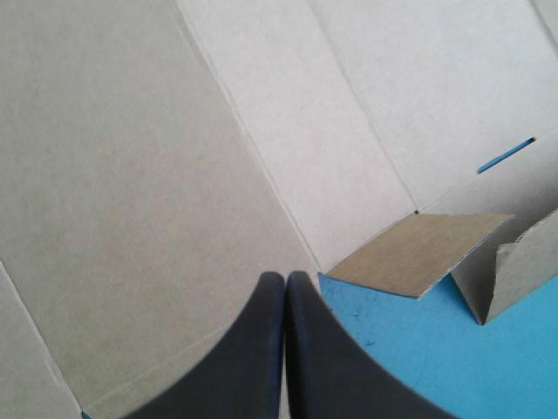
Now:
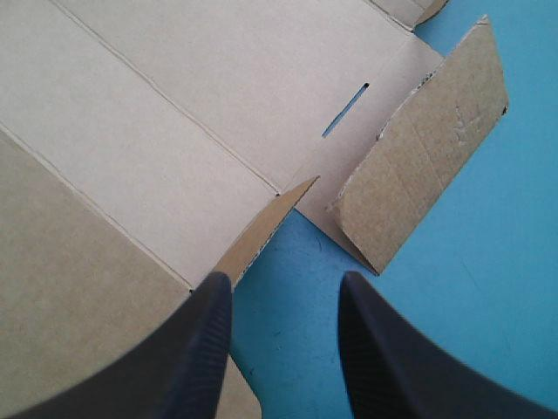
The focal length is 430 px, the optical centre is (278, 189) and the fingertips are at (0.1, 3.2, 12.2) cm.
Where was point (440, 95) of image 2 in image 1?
out of view
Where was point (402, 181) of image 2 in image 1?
[555, 248]
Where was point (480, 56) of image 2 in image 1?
out of view
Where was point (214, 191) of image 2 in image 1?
[363, 183]
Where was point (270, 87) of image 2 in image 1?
[445, 104]
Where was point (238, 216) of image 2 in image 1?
[377, 218]
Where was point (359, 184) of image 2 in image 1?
[533, 238]
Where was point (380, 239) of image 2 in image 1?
[508, 294]
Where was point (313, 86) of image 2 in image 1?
[484, 120]
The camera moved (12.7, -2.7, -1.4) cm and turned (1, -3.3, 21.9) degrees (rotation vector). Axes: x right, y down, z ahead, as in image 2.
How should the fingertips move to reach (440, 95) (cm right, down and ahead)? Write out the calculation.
Match in image 1: out of view, so can't triangulate
Depth by eye ≈ 29.4 cm
Right of the camera = (x - centre x) * depth / focal length = (440 - 278) * 29.4 / 430 = 11.1 cm
Down from the camera = (y - centre y) * depth / focal length = (95 - 189) * 29.4 / 430 = -6.4 cm
From the fingertips = (right, down, depth) - fingertips = (11.1, -6.4, 29.4) - (0.1, 3.2, 12.2) = (11.0, -9.6, 17.2) cm
Between the fingers? no
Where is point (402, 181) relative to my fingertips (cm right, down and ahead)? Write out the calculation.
Match in image 1: (555, 248)
Lens distortion: small
Without the rotation = (555, 248) rotated by (-1, 3.3, -21.9) degrees = (595, 141)
Shift in x = 595 - 402 = 193 px
Pixels from centre = 595 - 278 = 317 px
Depth = (focal length * move right - pixels from centre * move ahead) / shift = (430 * 12.7 - 317 * (-1.4)) / 193 = (5461 - (-443.8)) / 193 = 5904.8 / 193 = 30.6 cm
Right of the camera = (x - centre x) * depth / focal length = (402 - 278) * 30.6 / 430 = 8.8 cm
Down from the camera = (y - centre y) * depth / focal length = (181 - 189) * 30.6 / 430 = -0.6 cm
From the fingertips = (right, down, depth) - fingertips = (8.8, -0.6, 30.6) - (0.1, 3.2, 12.2) = (8.7, -3.8, 18.4) cm
Between the fingers? no
